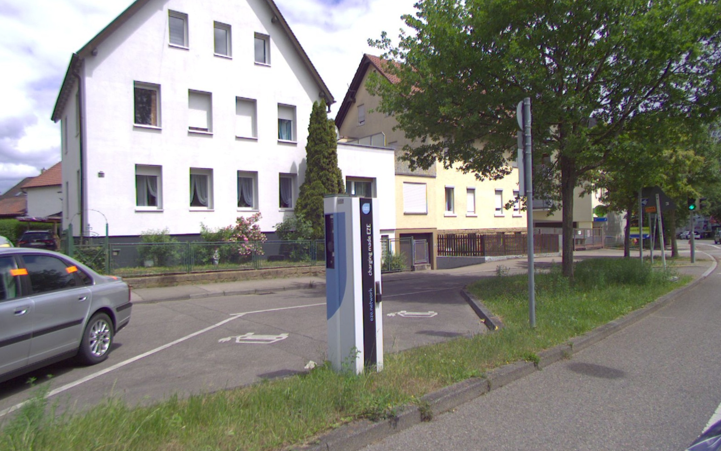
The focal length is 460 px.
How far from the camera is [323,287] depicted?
14.9 m

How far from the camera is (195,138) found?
1730cm

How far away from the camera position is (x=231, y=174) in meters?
18.2

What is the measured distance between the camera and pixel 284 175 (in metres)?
20.2

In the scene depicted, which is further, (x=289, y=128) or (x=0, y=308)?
(x=289, y=128)

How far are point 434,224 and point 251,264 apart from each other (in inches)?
468

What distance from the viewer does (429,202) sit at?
81.7 feet

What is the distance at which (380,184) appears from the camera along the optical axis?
73.9 feet

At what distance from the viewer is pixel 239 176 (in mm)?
19068

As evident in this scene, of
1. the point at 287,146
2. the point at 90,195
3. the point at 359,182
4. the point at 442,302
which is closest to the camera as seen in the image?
the point at 442,302

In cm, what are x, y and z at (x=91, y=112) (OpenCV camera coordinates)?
(-917, -372, 1507)

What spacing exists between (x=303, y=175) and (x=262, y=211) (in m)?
2.57

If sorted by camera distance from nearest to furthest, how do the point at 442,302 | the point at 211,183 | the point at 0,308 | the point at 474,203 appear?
the point at 0,308 → the point at 442,302 → the point at 211,183 → the point at 474,203

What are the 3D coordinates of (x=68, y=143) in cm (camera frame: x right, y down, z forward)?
(-1277, -346, 1925)

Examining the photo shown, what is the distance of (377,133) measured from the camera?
2416cm

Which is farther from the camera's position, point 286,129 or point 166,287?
point 286,129

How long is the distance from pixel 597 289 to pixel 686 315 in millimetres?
2021

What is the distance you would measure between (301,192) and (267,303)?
9229 millimetres

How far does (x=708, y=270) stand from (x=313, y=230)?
14.4m

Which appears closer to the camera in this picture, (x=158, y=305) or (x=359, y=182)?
(x=158, y=305)

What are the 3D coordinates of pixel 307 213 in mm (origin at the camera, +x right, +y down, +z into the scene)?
(-2183, -462, 18544)

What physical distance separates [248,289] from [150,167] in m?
6.72

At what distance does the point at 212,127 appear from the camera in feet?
58.2
